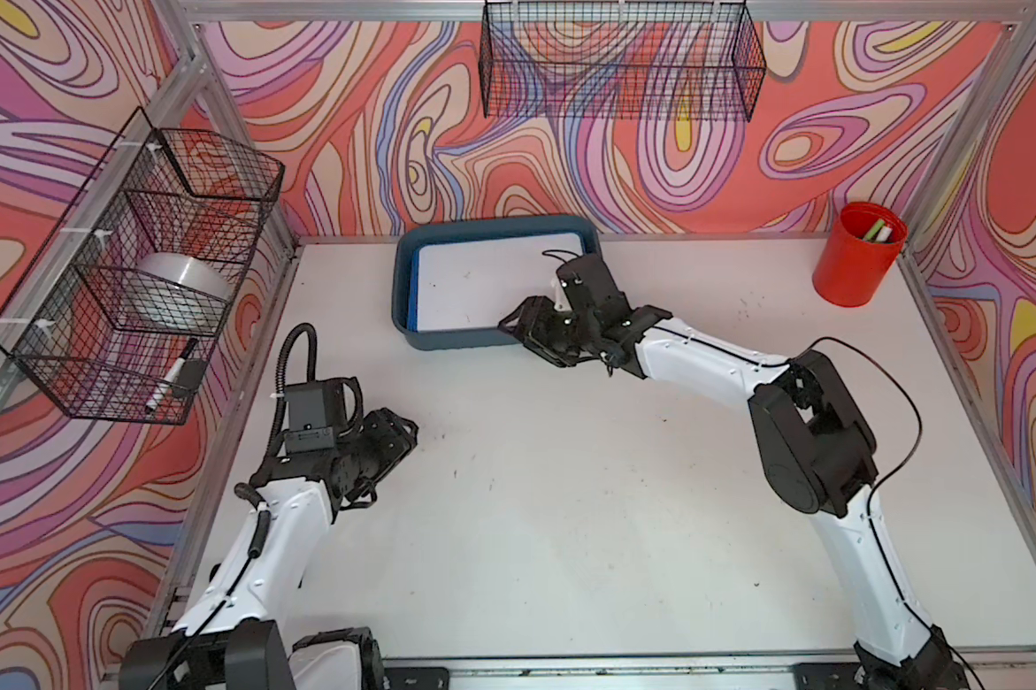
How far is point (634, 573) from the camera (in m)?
0.85
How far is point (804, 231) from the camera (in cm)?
126.7
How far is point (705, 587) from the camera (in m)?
0.84
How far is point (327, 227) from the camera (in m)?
1.25
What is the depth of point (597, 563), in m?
0.86
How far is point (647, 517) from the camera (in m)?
0.90
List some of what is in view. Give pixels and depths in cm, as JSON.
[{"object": "left wire basket", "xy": [126, 296], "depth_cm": 71.6}, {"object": "silver tape roll", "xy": [192, 287], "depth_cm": 70.8}]
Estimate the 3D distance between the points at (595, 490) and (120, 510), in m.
0.61
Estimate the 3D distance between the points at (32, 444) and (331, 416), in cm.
30.9
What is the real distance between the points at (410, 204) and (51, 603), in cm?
76.3
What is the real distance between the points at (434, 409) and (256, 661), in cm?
65.6
